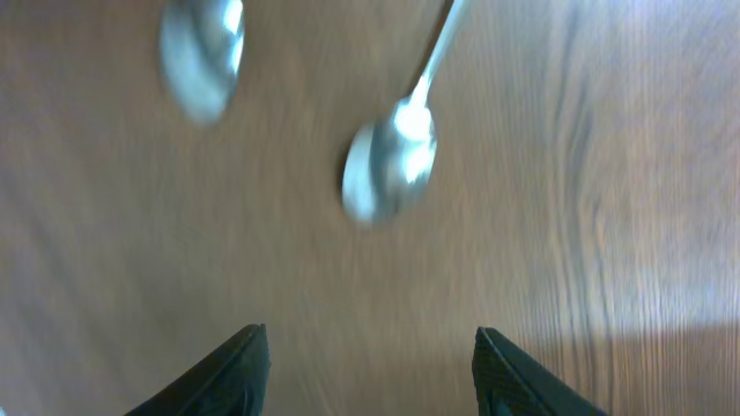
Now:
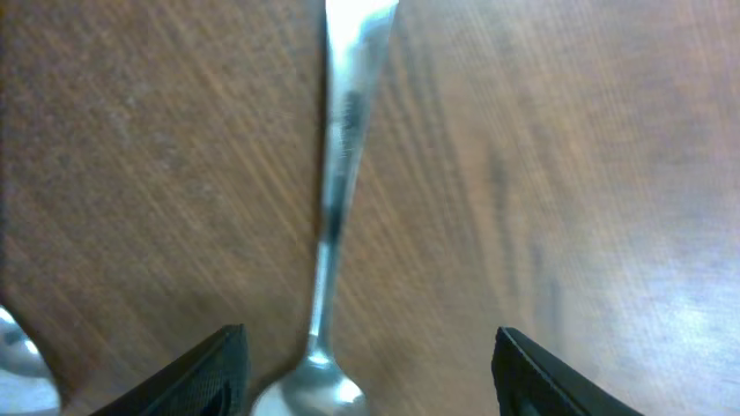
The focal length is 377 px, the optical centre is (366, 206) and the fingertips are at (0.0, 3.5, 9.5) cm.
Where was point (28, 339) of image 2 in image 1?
[241, 46]
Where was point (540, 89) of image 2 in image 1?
out of view
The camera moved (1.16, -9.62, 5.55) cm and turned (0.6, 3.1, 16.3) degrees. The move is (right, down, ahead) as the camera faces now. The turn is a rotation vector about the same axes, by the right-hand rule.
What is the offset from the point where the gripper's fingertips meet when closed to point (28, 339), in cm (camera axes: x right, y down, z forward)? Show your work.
Match in image 1: (241, 46)
Lens distortion: small
With the camera's turn undone = (241, 46) rotated by (-0.6, -3.1, -16.3) degrees = (178, 92)
Parallax in y = 92 - 339 = -247 px
Pixels from centre = 92 - 206 = -114 px
Depth = (focal length * move down - pixels from centre * move ahead) / parallax = (377 * (-9.62) - (-114) * 5.55) / (-247) = (-3626.74 - (-632.7)) / (-247) = -2994.04 / (-247) = 12.1 cm
Right of the camera: about -11.0 cm
Down from the camera: about 4.3 cm
From the fingertips = (right, down, depth) - fingertips = (-11.0, 4.3, 12.1) - (0.0, 3.5, 9.5) = (-11.0, 0.8, 2.6) cm
Is that point where the fingertips would close? no
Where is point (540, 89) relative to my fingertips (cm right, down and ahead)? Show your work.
Match in image 1: out of view, so can't triangulate
Depth by eye: about 11.8 cm
Right of the camera = (x - centre x) * depth / focal length = (540 - 366) * 11.8 / 377 = 5.4 cm
Down from the camera = (y - centre y) * depth / focal length = (89 - 206) * 11.8 / 377 = -3.7 cm
From the fingertips = (right, down, depth) - fingertips = (5.4, -3.7, 11.8) - (0.0, 3.5, 9.5) = (5.4, -7.2, 2.3) cm
Is that point where the fingertips would close? no
